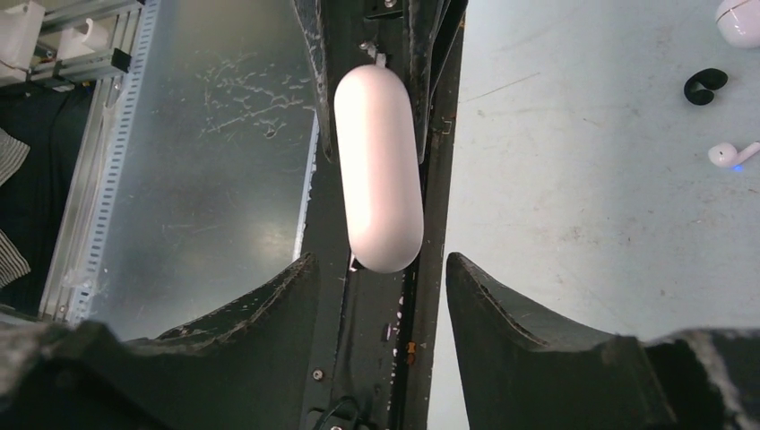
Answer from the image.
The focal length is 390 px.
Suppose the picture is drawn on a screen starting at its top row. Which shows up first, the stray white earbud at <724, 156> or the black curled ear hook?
The black curled ear hook.
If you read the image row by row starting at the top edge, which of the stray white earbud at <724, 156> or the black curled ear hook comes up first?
The black curled ear hook.
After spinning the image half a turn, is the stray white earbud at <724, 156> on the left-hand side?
Yes.
